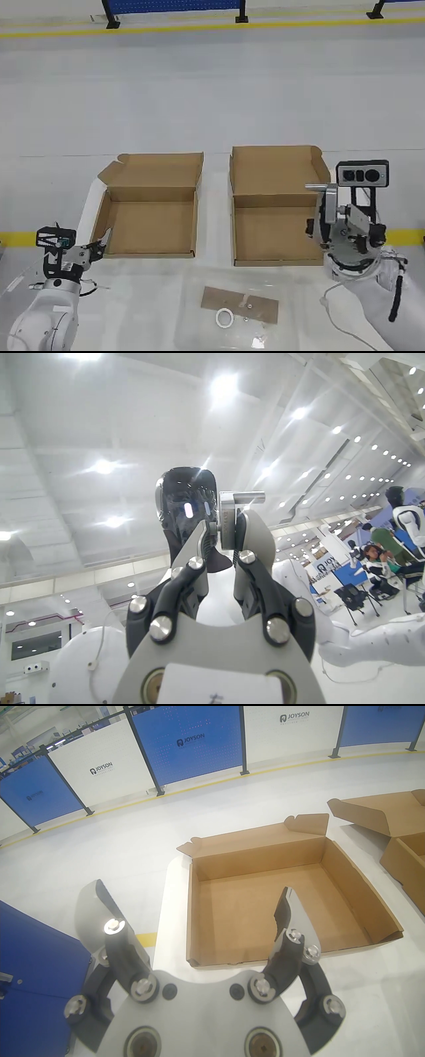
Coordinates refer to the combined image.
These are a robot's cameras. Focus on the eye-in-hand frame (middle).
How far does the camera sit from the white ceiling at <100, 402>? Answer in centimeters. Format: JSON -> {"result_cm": 237.7}
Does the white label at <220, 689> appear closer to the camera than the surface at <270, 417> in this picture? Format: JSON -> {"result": true}
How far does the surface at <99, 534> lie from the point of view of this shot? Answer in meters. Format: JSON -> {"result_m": 3.822}
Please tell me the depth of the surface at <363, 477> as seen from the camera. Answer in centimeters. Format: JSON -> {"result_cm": 592.6}
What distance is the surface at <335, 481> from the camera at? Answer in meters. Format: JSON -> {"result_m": 5.598}
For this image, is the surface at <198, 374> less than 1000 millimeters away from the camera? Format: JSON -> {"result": false}
